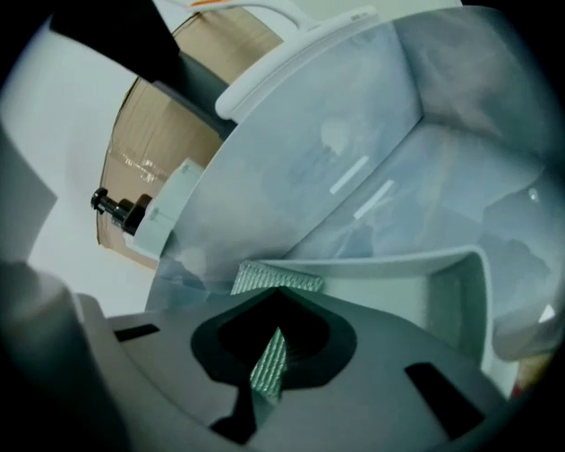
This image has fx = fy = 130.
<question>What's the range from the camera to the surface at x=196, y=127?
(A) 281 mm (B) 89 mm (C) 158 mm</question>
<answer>(C) 158 mm</answer>
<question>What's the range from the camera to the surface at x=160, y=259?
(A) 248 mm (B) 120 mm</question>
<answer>(B) 120 mm</answer>
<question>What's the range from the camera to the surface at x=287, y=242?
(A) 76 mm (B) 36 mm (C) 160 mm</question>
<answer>(C) 160 mm</answer>
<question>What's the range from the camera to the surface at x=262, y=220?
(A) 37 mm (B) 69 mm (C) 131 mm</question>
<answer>(C) 131 mm</answer>
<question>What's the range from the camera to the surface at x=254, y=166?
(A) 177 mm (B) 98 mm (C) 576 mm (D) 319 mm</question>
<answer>(B) 98 mm</answer>
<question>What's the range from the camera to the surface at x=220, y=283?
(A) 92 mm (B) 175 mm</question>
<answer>(B) 175 mm</answer>
